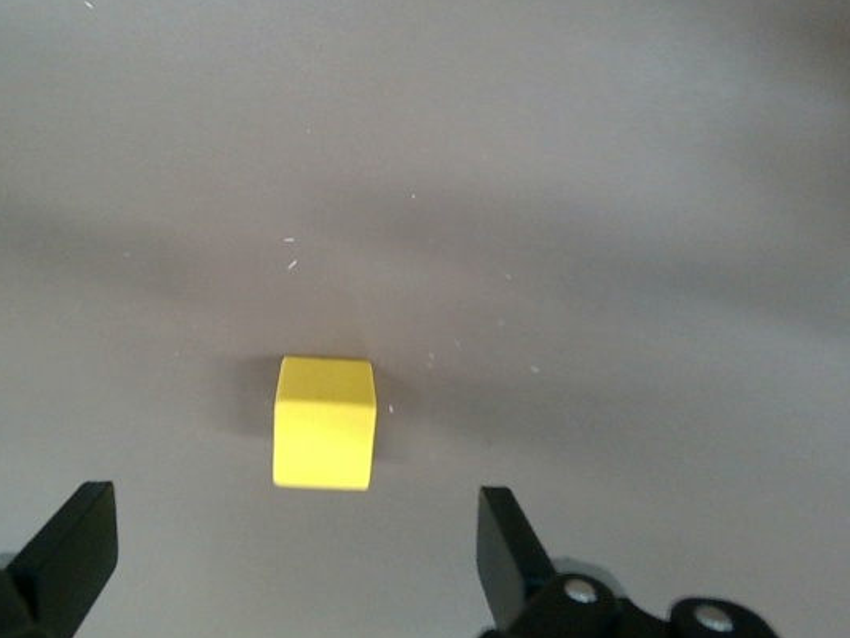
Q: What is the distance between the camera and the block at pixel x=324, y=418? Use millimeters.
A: 298 millimeters
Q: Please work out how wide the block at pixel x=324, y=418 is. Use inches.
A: 1.9 inches
